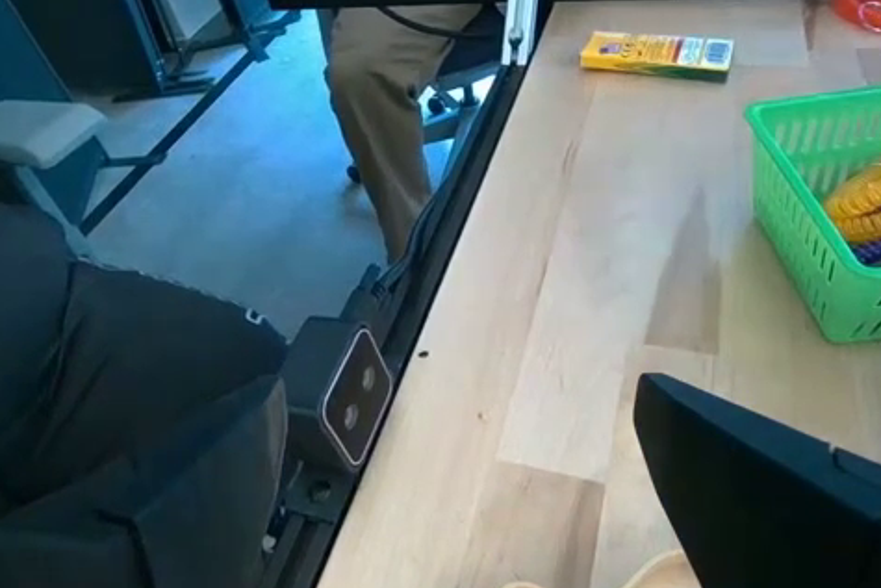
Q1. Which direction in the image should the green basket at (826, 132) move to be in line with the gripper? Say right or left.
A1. left

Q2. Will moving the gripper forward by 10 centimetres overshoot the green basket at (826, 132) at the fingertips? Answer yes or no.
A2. no

